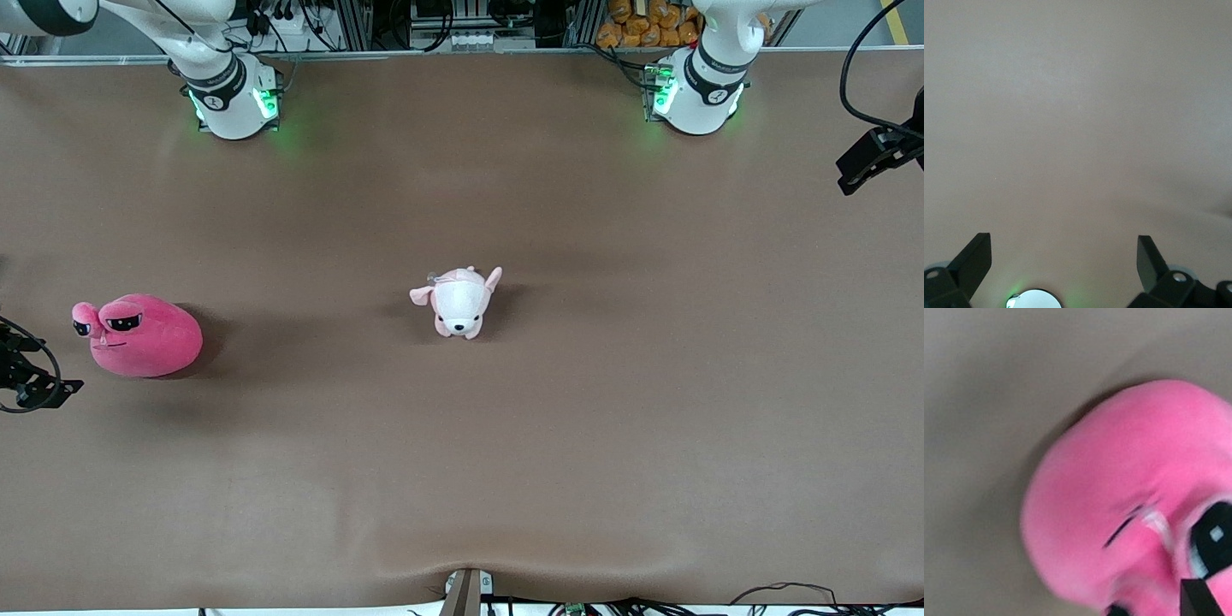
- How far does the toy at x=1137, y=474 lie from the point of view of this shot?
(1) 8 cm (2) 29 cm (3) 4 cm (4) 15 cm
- 2
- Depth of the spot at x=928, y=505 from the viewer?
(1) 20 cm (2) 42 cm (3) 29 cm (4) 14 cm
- 2
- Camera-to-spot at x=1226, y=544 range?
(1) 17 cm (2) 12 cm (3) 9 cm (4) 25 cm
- 4
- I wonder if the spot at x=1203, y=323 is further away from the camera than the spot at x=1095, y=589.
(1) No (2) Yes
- 2
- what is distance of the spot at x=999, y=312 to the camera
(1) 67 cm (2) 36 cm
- 2
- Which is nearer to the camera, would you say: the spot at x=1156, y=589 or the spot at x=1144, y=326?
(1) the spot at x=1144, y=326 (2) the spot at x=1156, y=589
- 2
